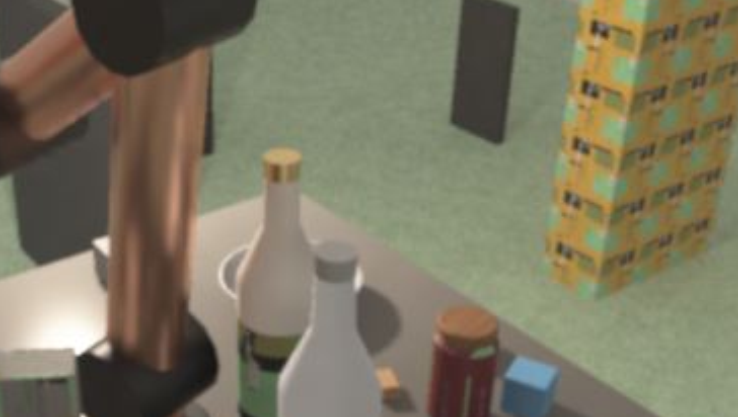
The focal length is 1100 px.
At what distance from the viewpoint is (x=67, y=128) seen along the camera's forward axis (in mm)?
898

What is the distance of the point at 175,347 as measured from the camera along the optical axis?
91.4 cm

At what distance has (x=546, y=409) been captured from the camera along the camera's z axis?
1098mm

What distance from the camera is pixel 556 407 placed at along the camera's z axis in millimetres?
1115

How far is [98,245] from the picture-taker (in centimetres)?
125.3

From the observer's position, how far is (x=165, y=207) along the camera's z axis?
2.716 ft

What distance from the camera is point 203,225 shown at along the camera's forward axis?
1398 mm

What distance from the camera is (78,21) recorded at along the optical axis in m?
0.76
